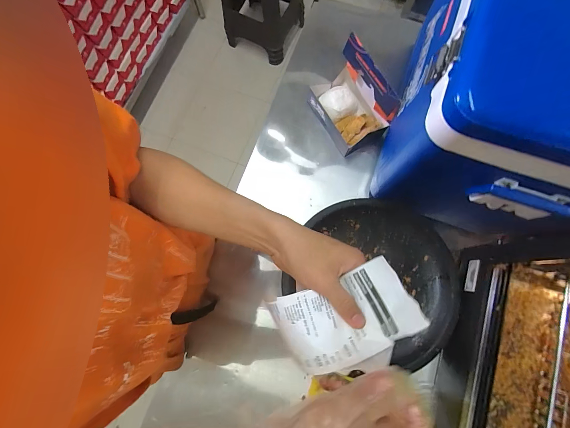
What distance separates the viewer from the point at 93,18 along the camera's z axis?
109.0cm

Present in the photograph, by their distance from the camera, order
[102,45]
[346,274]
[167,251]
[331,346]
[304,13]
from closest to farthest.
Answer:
1. [331,346]
2. [346,274]
3. [167,251]
4. [102,45]
5. [304,13]

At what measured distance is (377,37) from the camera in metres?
1.659

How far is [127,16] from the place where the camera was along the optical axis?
3.994 feet

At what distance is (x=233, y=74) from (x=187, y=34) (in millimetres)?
345

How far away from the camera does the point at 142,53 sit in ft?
4.404

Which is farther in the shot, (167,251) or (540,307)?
(540,307)

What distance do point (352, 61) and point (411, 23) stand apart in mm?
1294

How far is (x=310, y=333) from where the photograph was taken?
26.2 centimetres

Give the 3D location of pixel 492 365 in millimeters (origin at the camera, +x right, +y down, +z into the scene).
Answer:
(339, 246, 450)

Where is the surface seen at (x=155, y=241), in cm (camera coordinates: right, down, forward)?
(-15.6, 3.3, 33.1)

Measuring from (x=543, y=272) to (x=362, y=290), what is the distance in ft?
1.364

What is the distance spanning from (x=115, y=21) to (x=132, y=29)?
86mm

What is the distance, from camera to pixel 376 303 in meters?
0.275

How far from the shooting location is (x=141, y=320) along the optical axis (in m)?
0.319

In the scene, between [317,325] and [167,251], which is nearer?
[317,325]

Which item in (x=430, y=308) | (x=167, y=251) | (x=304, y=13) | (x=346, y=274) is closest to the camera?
(x=346, y=274)

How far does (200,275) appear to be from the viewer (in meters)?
0.509

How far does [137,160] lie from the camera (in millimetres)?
324

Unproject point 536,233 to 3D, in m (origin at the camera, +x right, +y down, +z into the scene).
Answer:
(0.473, 0.037, 0.519)

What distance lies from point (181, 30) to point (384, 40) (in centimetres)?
118.3

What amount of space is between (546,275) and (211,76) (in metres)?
1.742
